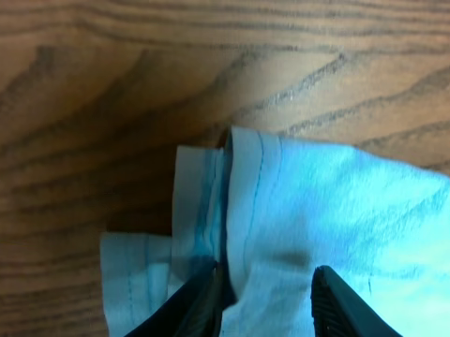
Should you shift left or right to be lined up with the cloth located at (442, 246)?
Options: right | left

right

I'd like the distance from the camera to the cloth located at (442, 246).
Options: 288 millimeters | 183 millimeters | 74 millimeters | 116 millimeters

116 millimeters

